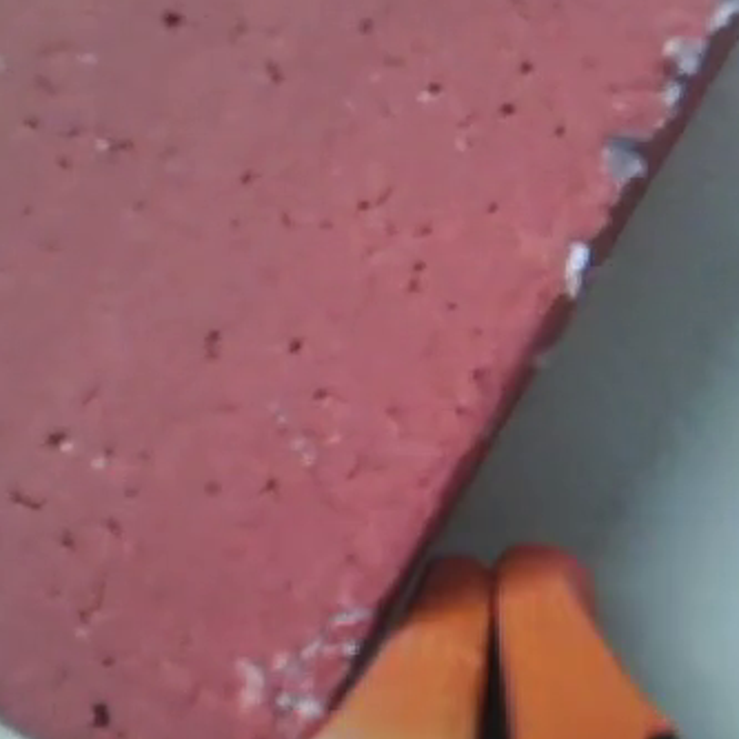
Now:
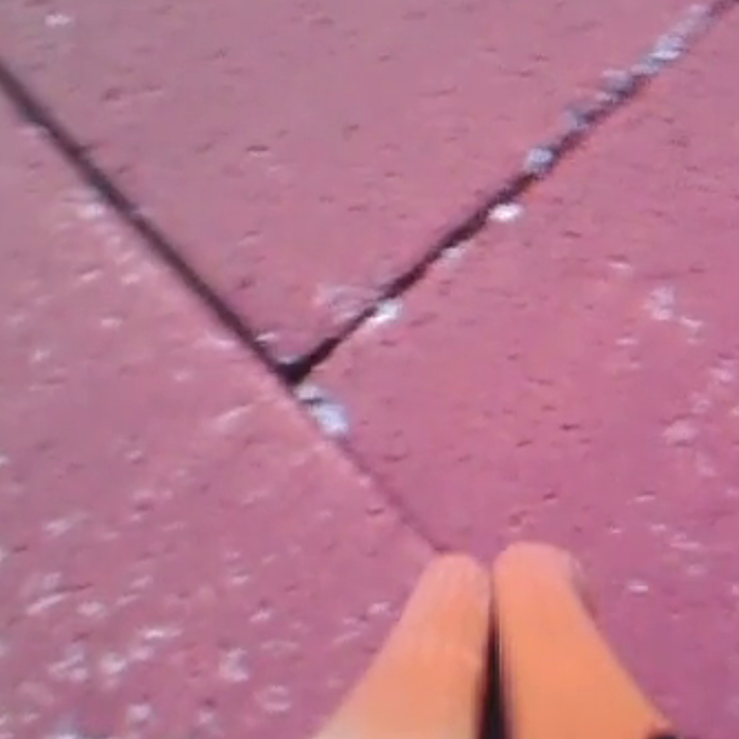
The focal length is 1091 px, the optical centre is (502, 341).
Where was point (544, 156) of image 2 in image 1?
out of view
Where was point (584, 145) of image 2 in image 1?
out of view
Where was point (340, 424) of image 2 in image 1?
out of view
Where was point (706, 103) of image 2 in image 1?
out of view
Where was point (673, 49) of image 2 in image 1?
out of view
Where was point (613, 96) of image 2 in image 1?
out of view
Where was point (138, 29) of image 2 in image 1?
out of view
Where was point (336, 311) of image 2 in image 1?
out of view
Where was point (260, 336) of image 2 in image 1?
out of view
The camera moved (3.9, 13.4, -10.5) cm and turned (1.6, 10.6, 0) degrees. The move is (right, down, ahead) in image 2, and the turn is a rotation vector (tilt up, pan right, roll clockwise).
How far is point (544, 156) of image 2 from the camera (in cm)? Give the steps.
In image 1: out of view, so can't triangulate
Estimated depth ≈ 19.9 cm
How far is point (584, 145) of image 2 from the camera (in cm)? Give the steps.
In image 1: out of view, so can't triangulate
Estimated depth ≈ 20.0 cm
